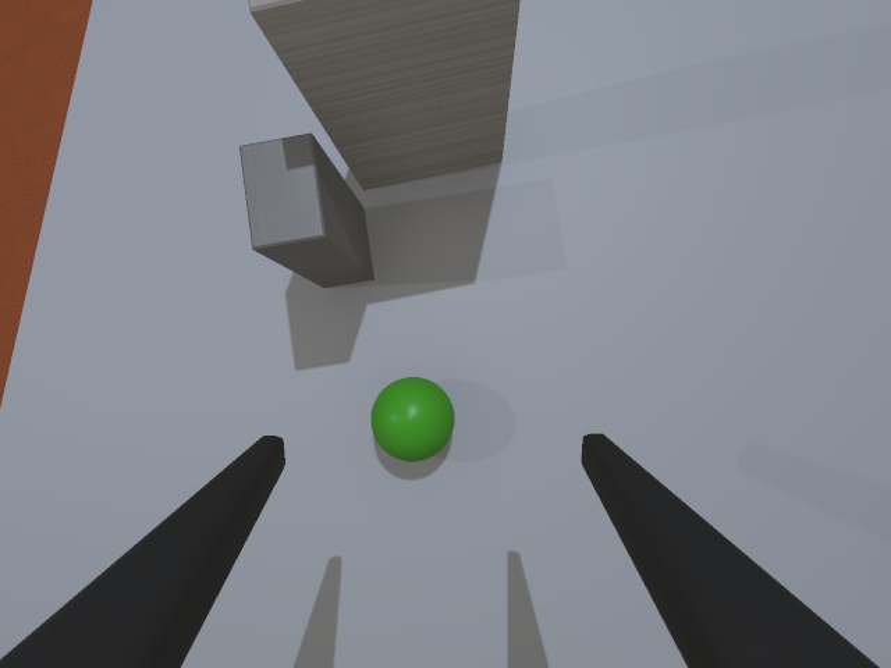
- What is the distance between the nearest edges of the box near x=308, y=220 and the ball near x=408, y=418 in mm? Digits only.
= 54
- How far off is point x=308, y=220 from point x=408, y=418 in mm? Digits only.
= 95
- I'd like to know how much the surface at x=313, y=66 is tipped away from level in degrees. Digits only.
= 90
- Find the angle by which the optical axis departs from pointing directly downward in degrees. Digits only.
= 5
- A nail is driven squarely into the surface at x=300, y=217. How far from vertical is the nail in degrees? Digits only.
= 0
